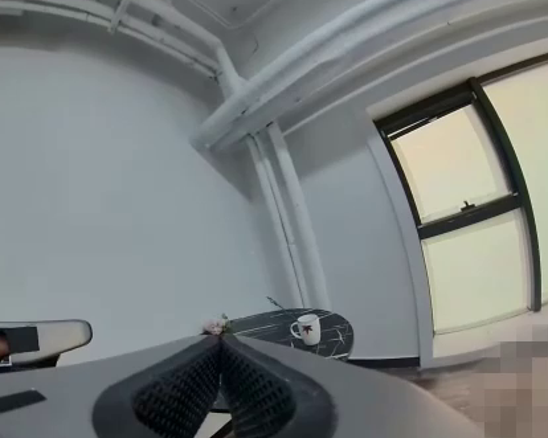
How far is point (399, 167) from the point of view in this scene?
156.8cm

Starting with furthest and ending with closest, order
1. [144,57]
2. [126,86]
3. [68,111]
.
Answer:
[144,57], [126,86], [68,111]

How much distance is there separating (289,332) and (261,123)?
4.591ft

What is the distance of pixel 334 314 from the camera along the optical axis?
945 mm

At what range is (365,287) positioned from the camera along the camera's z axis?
1.422m

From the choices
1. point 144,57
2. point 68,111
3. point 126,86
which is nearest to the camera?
point 68,111

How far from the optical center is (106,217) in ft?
2.520

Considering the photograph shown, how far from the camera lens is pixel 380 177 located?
1.380 m

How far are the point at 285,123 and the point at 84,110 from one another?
151.5 cm

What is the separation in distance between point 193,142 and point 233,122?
353 millimetres

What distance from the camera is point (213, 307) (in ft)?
3.797

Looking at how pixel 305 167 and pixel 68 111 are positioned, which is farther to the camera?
pixel 305 167

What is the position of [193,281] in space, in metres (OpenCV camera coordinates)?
(-0.472, 0.378, 1.098)

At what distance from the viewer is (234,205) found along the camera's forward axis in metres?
1.673

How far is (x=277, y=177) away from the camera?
1.570 metres

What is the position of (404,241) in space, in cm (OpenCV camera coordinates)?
(88.4, 13.4, 130.3)

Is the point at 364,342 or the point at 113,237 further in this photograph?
the point at 364,342

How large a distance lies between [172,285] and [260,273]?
2.730ft

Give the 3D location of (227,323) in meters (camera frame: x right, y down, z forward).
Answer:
(-0.257, 0.624, 1.072)

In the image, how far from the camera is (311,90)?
1.299 meters

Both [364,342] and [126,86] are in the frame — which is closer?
[126,86]

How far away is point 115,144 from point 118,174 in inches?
8.20

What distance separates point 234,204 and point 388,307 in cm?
142.6
